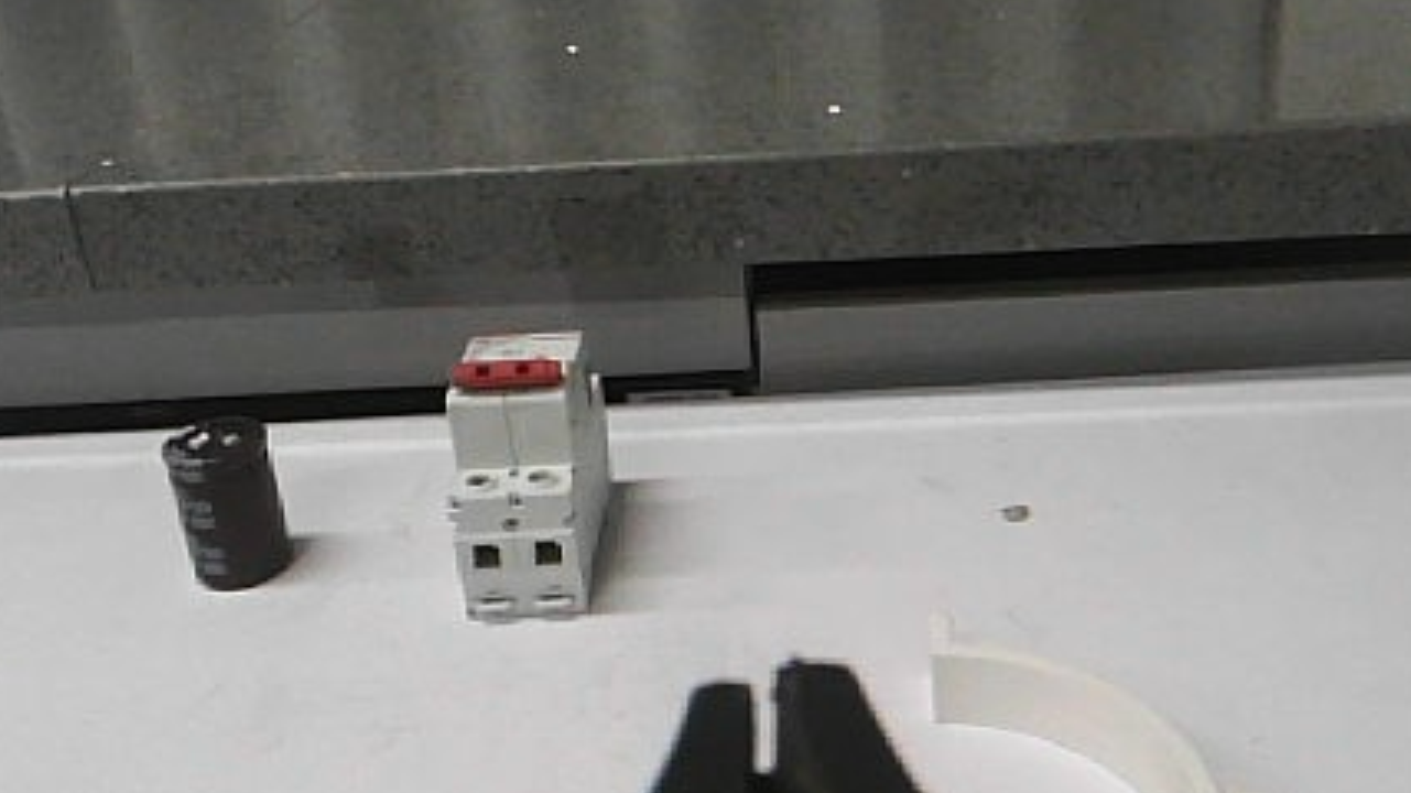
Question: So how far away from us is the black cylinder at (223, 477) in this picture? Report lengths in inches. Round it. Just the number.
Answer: 19

